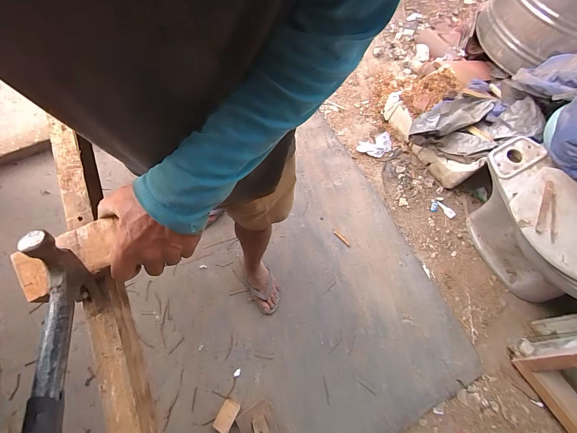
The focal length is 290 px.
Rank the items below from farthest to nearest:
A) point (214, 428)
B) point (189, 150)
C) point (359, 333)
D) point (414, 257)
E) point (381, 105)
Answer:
point (381, 105), point (414, 257), point (359, 333), point (214, 428), point (189, 150)

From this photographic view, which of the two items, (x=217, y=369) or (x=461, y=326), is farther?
(x=461, y=326)

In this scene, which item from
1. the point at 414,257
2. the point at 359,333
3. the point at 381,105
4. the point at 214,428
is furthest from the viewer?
the point at 381,105

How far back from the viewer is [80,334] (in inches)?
41.89

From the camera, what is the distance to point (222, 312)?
3.669 ft

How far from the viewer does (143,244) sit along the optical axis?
321 mm

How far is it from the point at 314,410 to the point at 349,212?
0.769m

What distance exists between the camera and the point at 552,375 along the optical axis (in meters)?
1.162

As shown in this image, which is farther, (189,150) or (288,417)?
(288,417)

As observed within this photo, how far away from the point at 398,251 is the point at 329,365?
0.535m

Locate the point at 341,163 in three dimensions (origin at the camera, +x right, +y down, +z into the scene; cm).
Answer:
(25.0, -24.6, 136.7)

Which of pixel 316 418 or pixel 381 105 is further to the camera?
pixel 381 105

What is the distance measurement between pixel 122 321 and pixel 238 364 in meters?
0.805

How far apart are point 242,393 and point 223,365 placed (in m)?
0.116

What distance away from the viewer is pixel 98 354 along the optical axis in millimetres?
336

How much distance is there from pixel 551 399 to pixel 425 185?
970 millimetres

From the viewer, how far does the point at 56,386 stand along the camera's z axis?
237 mm

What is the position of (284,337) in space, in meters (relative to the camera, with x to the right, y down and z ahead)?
(-0.013, 0.456, 1.101)

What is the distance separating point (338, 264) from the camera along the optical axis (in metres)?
1.205

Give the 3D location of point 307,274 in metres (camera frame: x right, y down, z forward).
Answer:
(0.077, 0.236, 1.193)

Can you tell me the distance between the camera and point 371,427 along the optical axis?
1026 mm

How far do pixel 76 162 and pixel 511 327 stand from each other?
1.529 meters

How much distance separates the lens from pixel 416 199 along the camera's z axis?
1.374m
